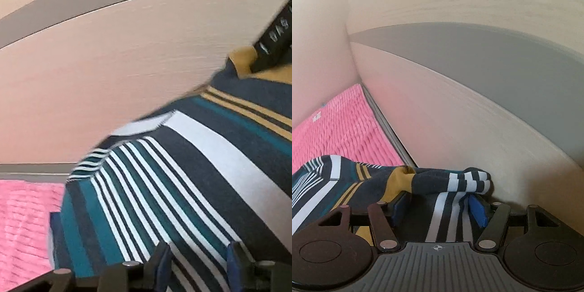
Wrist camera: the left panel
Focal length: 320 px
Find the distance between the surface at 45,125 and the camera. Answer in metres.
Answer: 0.628 metres
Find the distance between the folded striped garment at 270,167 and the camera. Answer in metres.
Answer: 0.156 metres
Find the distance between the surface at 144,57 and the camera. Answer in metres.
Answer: 0.427 metres
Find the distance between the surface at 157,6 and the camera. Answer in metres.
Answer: 0.364 metres
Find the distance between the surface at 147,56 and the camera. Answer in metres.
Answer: 0.423 metres
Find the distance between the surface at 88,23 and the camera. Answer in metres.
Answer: 0.421 metres
